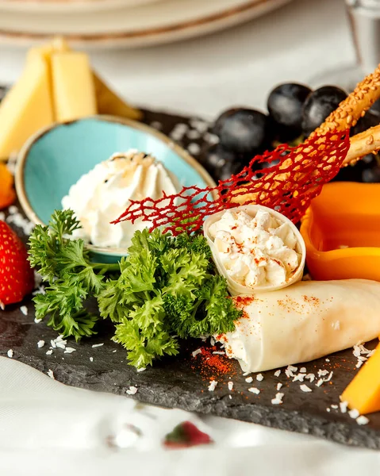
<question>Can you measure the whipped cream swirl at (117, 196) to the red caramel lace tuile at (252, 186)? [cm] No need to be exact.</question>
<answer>That's roughly 6 centimetres.</answer>
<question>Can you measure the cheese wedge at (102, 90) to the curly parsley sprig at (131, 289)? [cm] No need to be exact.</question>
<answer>That's roughly 19 centimetres.</answer>
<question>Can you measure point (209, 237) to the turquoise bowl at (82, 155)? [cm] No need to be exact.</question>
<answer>That's roughly 12 centimetres.</answer>
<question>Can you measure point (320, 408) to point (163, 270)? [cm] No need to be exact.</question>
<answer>That's roughly 7 centimetres.</answer>
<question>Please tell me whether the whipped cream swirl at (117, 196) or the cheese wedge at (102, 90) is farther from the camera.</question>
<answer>The cheese wedge, it's more distant.</answer>
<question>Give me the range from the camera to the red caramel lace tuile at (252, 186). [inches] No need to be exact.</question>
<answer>I'd say 15 inches.</answer>
